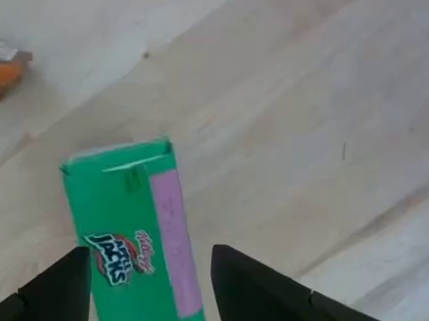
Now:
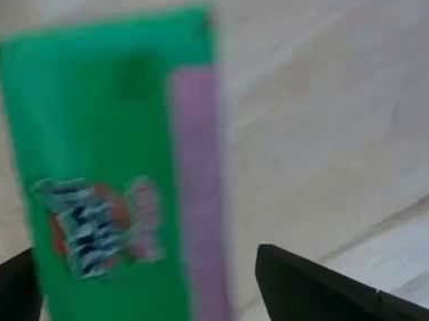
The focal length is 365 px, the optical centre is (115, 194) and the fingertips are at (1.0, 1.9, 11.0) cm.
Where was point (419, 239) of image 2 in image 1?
[382, 250]
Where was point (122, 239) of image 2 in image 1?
[133, 262]
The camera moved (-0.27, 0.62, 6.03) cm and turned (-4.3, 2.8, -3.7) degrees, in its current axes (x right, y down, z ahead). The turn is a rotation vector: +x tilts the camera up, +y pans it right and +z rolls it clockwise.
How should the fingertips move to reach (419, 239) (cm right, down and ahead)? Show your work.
Same point in image 1: (382, 250)
Lens distortion: small
With the camera's turn undone = (382, 250) rotated by (4.3, -2.8, 3.7) degrees = (350, 237)
Shift in x = 350 - 419 = -69 px
Pixels from centre = 350 - 115 = 235 px
Depth = (focal length * move right - pixels from centre * move ahead) / shift = (365 * (-0.27) - 235 * 6.03) / (-69) = (-98.55 - 1417.05) / (-69) = -1515.6 / (-69) = 22.0 cm
Right of the camera: about 18.6 cm
Down from the camera: about 2.8 cm
From the fingertips = (right, down, depth) - fingertips = (18.6, 2.8, 22.0) - (1.0, 1.9, 11.0) = (17.6, 0.9, 11.0) cm
If I closed now, would that point be between the fingertips? no
